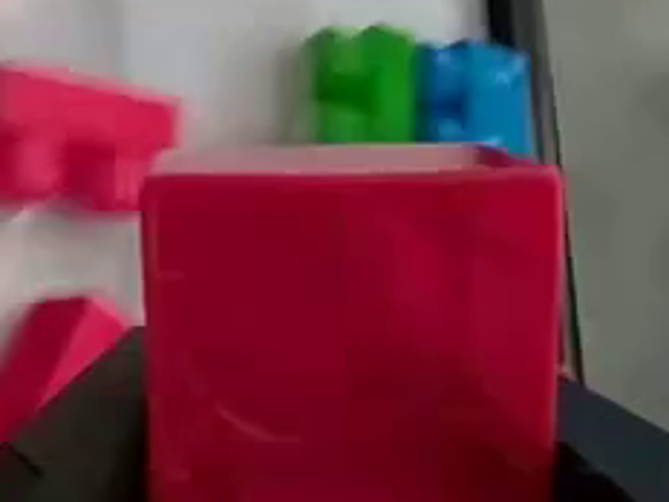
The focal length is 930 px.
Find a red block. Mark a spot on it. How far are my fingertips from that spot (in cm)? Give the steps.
Where the fingertips would meet: at (297, 379), depth ~ 10.9 cm
Red block: at (353, 396), depth ~ 7.2 cm
Ahead = object depth - fingertip depth = 7.2 - 10.9 = -3.7 cm
Right of the fingertips ~ 0.1 cm
Down from the fingertips ~ -0.5 cm
Distance = sqrt(ahead**2 + right**2 + down**2) = sqrt((-3.7)**2 + 0.1**2 + (-0.5)**2) = 3.7 cm
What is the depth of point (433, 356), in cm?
7.1
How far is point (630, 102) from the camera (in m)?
2.230
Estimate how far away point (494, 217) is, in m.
0.069
